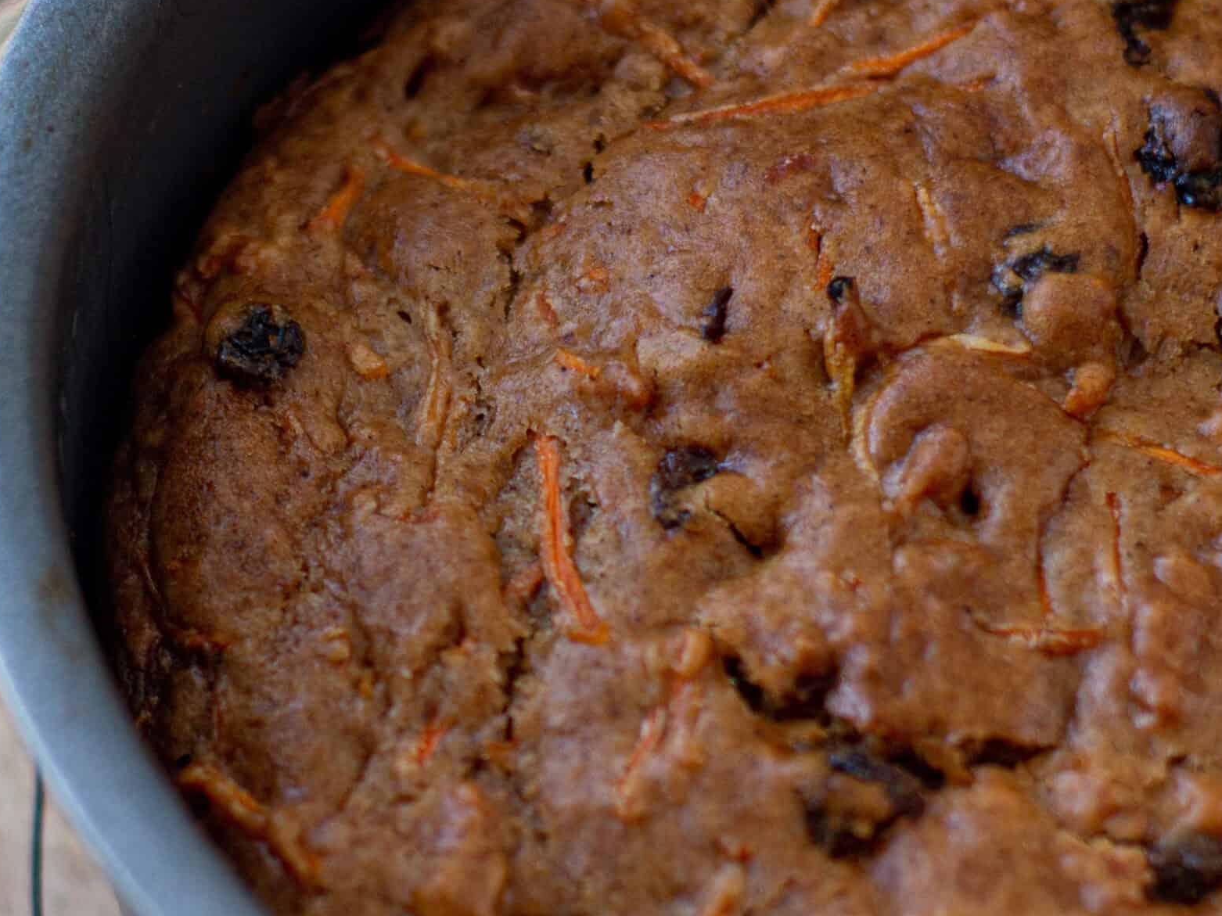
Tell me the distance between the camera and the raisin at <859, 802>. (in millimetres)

About 257 millimetres.

